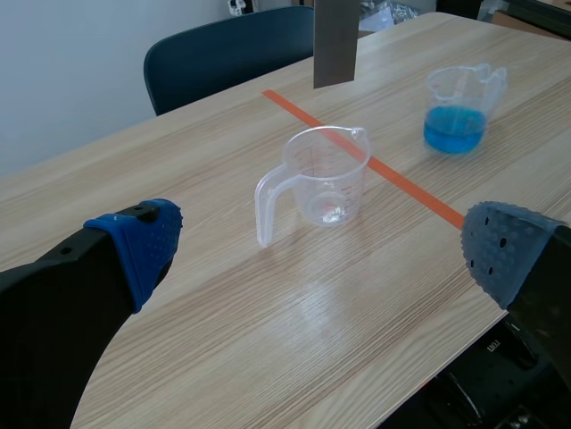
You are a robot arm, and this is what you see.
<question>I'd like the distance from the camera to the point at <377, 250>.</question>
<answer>15.1 inches</answer>
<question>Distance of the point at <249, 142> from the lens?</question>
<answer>21.8 inches</answer>
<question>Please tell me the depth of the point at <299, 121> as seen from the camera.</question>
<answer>22.9 inches</answer>
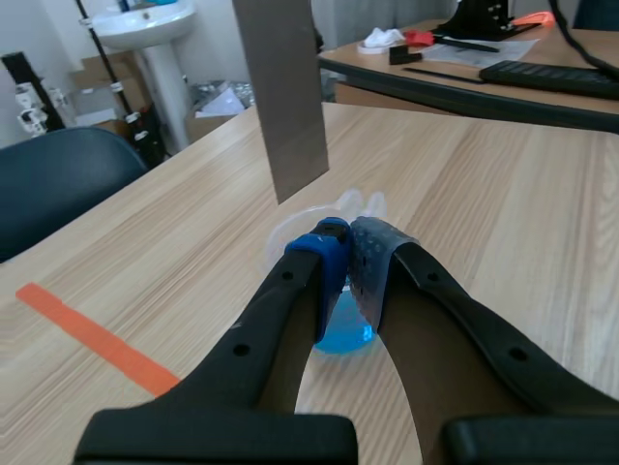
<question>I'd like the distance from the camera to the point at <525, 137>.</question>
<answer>20.4 inches</answer>
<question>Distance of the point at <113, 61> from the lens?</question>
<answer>86.2 inches</answer>
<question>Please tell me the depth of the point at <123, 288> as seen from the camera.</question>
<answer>15.3 inches</answer>
